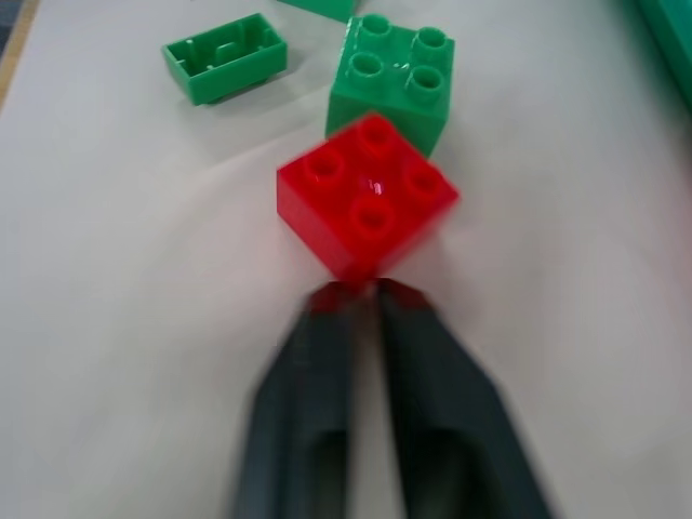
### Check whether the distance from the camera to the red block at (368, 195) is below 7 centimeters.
no

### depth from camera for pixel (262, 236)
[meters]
0.115 meters or so.

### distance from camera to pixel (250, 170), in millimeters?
Looks like 125 millimeters.

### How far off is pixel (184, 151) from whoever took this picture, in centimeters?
Somewhere near 12.7 centimeters.

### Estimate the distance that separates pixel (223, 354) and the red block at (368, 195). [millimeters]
It comes to 50 millimeters.

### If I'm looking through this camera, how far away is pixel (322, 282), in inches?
Roughly 4.4 inches.

